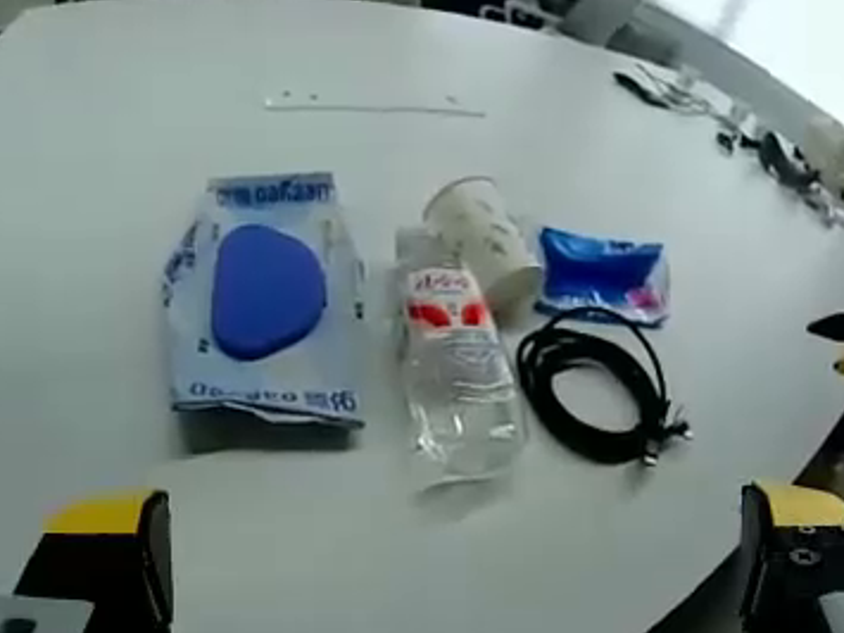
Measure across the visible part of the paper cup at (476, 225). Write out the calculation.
Physical span: about 10.4 cm
Endpoints: (445, 185), (532, 298)
Span in the image = sqrt((532 - 445)^2 + (298 - 185)^2) = 143 px
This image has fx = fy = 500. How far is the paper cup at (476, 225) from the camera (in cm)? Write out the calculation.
Distance = focal length * physical span / span in the image = 500 * 10.4 / 143 = 36.4 cm
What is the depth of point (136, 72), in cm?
51.9
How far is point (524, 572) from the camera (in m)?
0.230
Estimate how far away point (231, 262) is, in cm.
31.4
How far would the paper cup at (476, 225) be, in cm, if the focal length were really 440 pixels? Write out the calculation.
Distance = focal length * physical span / span in the image = 440 * 10.4 / 143 = 32.0 cm
